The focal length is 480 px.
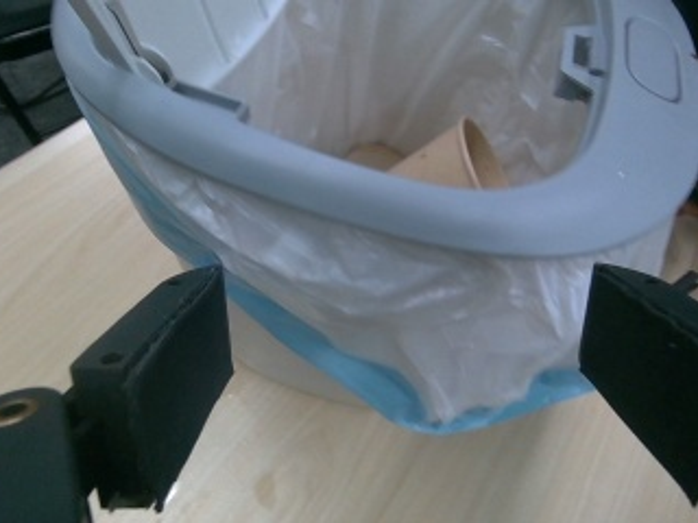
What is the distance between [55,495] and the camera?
0.049m

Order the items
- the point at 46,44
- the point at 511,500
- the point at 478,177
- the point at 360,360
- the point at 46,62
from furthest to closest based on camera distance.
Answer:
the point at 46,62, the point at 46,44, the point at 511,500, the point at 478,177, the point at 360,360

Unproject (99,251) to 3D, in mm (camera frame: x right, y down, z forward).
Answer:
(-195, -8, 374)

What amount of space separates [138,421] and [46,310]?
340mm

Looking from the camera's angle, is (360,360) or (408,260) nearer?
(408,260)

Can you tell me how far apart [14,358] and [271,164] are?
12.19 inches

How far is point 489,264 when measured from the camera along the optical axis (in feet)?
0.411

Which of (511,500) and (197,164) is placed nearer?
(197,164)

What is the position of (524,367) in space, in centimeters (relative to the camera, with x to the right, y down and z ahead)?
(6.1, 3.7, 16.2)

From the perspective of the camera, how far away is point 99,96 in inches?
5.05

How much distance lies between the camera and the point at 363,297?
0.137 m

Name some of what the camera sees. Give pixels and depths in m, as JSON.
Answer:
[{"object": "cup", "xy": [459, 157], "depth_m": 0.236}]

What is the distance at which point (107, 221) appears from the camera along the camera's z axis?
388 millimetres

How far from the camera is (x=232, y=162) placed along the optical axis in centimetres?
11.9

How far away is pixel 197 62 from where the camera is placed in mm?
156

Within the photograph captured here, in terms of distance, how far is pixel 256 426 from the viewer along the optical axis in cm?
32.2

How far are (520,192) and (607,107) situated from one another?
46 millimetres

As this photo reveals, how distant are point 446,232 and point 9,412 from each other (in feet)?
0.302
